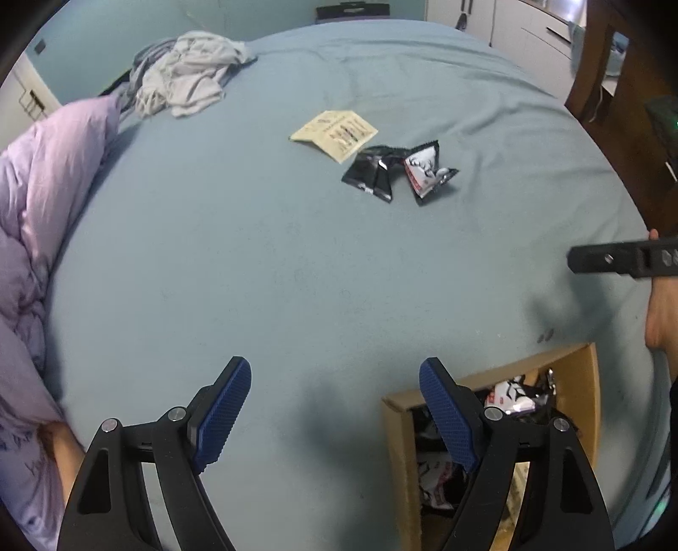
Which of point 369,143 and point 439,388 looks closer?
point 439,388

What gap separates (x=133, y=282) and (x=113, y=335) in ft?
0.24

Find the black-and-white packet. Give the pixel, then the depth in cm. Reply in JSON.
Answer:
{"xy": [427, 172], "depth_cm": 22.8}

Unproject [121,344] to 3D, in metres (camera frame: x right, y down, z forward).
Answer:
(-0.254, 0.066, 0.229)

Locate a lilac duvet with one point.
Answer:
[47, 237]

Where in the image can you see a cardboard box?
(396, 428)

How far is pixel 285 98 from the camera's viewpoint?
32.9cm

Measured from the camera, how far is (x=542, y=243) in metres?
0.23

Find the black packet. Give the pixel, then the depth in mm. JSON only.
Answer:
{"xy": [370, 173], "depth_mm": 238}

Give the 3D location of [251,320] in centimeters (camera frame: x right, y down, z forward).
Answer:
(-7.6, 2.9, 22.6)

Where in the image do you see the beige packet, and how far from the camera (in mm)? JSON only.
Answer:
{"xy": [334, 134], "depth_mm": 271}

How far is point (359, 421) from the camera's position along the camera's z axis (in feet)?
0.64

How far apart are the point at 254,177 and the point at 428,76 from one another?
363 millimetres

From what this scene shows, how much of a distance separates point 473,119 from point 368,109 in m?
0.16

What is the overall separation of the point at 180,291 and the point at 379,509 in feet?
0.94

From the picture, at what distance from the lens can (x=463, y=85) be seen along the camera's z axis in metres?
0.32

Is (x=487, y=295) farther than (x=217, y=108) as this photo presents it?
No

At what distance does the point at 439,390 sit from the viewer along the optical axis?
0.299ft

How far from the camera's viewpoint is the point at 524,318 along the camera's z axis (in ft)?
0.68

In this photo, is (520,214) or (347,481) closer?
(347,481)

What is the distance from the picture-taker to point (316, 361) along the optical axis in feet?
0.69

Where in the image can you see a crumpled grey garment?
[191,74]

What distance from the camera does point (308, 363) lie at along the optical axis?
8.34 inches
